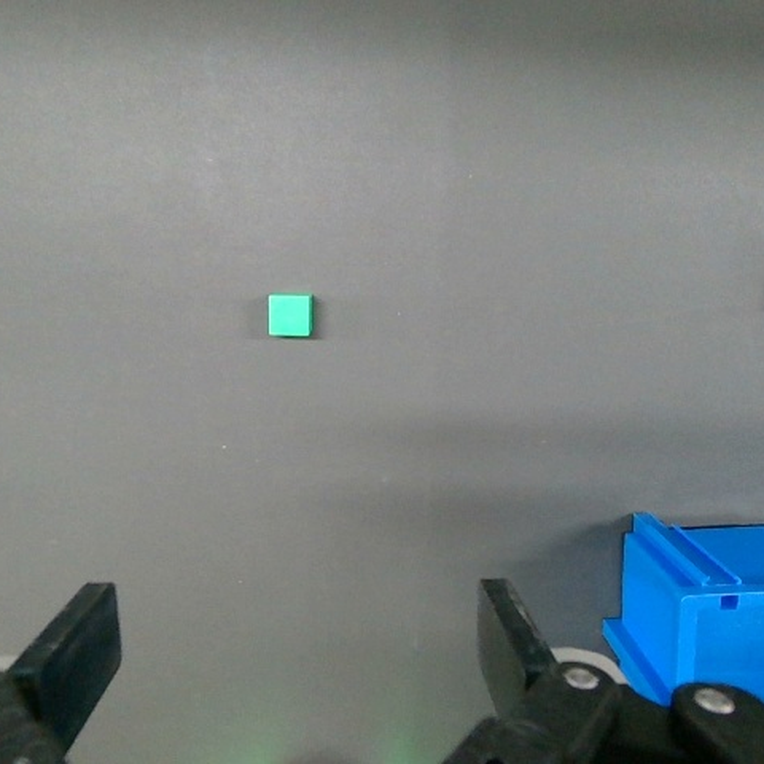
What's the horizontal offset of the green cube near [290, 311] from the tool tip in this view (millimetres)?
Left 34 millimetres.
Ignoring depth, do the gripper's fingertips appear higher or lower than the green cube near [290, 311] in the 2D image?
Lower.
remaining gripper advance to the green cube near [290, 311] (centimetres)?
~40 centimetres.
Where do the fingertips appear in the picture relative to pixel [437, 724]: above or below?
Above.
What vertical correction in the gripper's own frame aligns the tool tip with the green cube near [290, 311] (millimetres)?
Up 97 millimetres.
